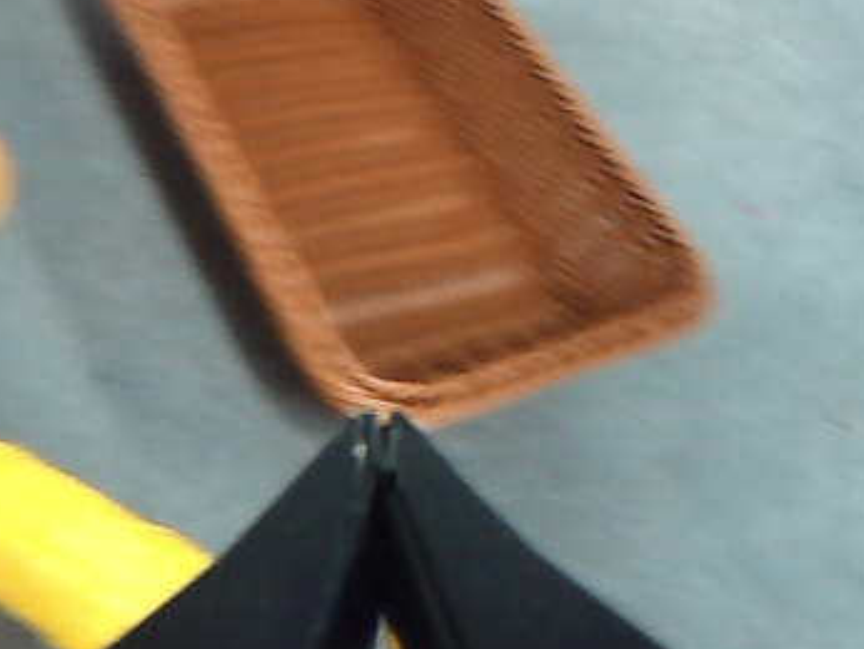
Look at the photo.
**Question:** Going sideways, which direction moves the gripper away from the basket at 450,243: right or left?
**Answer:** left

**Question:** Which side of the yellow pepper-like vegetable is the basket at 450,243 on in the image, left or right?
**Answer:** right

**Question:** After the gripper moves 400 millimeters in its pointing direction, are the fingertips short of the point level with the yellow pepper-like vegetable? Reply YES or NO.
**Answer:** NO

**Question:** When the basket at 450,243 is the comparison point, does the yellow pepper-like vegetable sit farther from the camera or closer to it?
**Answer:** closer

**Question:** which way does the basket at 450,243 move in the image to get to the yellow pepper-like vegetable, up or down?
**Answer:** down

